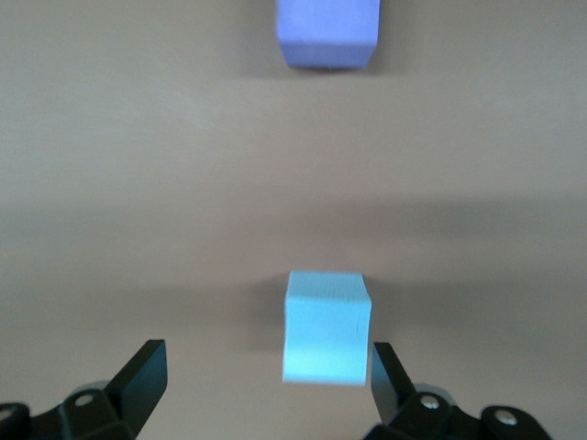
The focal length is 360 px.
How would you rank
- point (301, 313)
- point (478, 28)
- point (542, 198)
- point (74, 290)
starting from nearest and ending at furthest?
point (301, 313) < point (478, 28) < point (542, 198) < point (74, 290)

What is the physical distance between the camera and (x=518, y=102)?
268 mm

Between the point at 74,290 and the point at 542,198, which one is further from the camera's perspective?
the point at 74,290

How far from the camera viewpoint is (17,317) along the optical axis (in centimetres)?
32.1

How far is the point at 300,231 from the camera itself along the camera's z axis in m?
0.29

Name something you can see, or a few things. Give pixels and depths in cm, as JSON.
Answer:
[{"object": "blue block", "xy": [327, 325], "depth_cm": 23.8}, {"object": "purple block", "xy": [327, 32], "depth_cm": 21.0}]

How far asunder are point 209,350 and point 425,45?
30.9cm

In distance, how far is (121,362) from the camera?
1.068 feet

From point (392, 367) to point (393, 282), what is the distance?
0.18 meters

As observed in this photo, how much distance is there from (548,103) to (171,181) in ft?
0.99

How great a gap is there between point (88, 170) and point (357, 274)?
0.24m

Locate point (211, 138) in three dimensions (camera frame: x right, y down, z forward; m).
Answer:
(-0.068, -0.066, 0.284)

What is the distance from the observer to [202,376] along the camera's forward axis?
0.32 m

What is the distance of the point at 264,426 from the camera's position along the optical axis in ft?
1.09

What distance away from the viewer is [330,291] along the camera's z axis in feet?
0.84

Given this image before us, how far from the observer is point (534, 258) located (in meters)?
0.29

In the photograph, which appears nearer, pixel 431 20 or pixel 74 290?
pixel 431 20

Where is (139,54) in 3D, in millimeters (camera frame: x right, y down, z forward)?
(-121, -130, 274)
